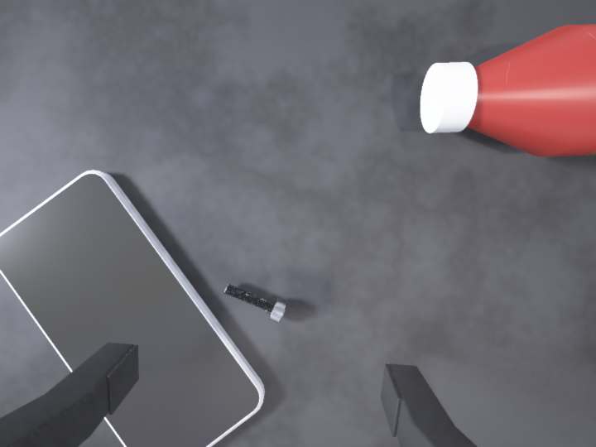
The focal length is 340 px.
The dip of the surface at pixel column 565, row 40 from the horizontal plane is 40°.
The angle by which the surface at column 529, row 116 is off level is 50°.
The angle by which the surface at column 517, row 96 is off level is 31°.
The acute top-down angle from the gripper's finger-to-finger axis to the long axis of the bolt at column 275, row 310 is 19°.
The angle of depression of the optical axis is 88°.
